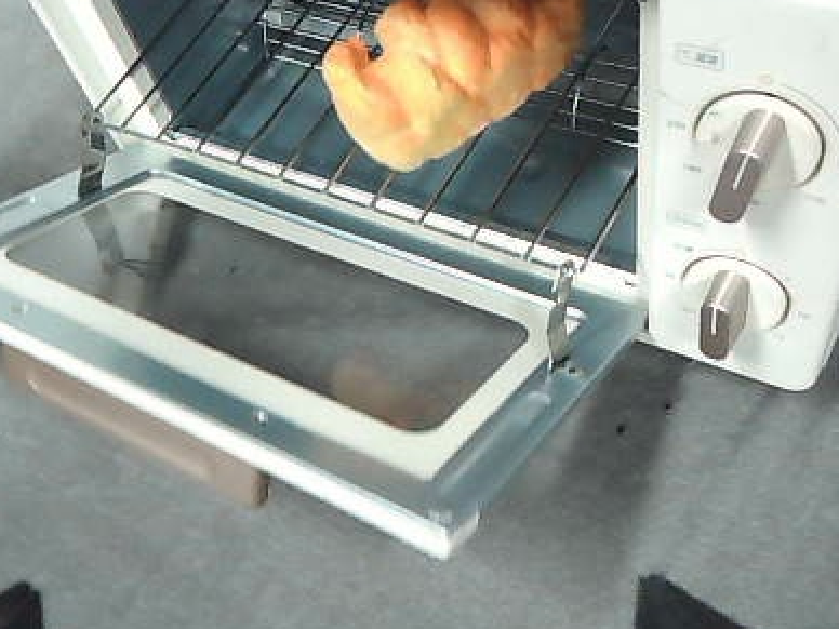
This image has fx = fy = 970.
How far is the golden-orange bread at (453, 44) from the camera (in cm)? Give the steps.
Real span ~ 5.2 cm
Edges: (426, 0), (500, 118)
Span in pixels = sqrt((500 - 426)**2 + (118 - 0)**2) = 139 px
Distance from the camera = focal length * real span / span in pixels = 970 * 5.2 / 139 = 36.3 cm
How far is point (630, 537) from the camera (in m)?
0.391
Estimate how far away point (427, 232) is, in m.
0.457
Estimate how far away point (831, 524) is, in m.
0.375
